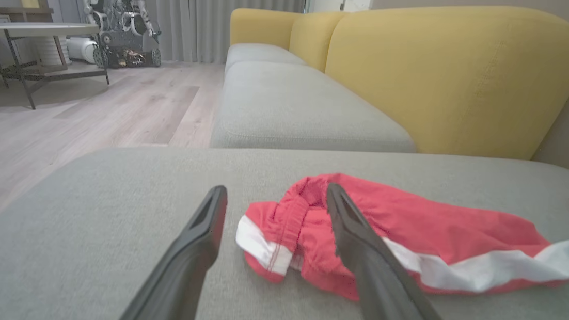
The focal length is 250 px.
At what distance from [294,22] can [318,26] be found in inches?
38.51

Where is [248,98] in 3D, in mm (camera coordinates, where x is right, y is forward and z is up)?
(-112, 794, 193)

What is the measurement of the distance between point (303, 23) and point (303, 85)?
4.649 feet

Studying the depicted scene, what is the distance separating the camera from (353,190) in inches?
10.98

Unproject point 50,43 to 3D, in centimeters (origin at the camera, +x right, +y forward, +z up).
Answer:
(-227.3, 231.9, 114.6)

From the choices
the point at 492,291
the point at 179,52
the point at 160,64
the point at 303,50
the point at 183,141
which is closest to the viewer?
the point at 492,291

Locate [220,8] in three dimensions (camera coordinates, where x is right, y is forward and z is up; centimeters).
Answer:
(-81.8, 322.4, 192.9)

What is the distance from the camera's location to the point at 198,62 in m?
3.44

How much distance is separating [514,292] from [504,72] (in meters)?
0.54

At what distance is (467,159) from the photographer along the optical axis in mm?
521

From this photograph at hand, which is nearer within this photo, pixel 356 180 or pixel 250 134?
pixel 356 180

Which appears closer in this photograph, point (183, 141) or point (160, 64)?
point (183, 141)

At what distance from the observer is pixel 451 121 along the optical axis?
658 millimetres

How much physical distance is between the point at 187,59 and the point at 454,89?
3.49m

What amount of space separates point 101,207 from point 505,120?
84.1 centimetres

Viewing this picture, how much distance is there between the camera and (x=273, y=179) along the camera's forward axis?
36.0cm

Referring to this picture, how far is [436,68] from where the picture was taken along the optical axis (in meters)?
0.70

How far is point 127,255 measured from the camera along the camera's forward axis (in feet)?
0.74

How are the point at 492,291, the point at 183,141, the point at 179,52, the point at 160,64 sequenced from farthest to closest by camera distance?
the point at 179,52 > the point at 160,64 > the point at 183,141 > the point at 492,291

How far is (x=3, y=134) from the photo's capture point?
3.764 feet

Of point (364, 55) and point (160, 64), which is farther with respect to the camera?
point (160, 64)

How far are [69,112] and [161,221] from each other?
1.71 metres

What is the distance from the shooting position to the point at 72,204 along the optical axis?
0.938 feet
